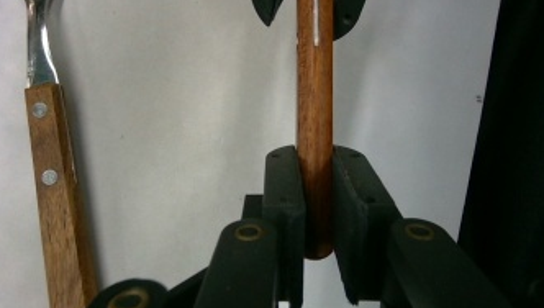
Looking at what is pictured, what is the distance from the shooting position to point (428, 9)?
151mm

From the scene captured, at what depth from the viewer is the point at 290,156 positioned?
0.09 metres

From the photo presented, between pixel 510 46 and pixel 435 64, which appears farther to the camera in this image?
pixel 510 46

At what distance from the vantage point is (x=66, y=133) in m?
0.14

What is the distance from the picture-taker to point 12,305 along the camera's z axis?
0.477 ft

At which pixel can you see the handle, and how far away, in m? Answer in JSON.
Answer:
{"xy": [313, 102], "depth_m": 0.085}

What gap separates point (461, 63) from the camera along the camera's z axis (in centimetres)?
14.8

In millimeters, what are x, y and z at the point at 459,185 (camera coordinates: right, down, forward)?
(77, 13, 142)

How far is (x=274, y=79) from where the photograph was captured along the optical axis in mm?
151

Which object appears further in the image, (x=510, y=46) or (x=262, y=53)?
(x=510, y=46)

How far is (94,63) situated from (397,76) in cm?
13.0

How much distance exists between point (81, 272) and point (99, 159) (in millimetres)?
45

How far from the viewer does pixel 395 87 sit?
0.15m

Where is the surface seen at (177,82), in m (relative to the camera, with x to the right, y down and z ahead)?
(-0.040, -0.030, 0.153)

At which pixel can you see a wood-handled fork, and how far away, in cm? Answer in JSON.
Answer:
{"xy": [51, 200], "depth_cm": 13.8}

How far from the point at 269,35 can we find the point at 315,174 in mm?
89

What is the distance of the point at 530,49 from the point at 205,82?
0.17 m

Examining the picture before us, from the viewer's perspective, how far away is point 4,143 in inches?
6.04
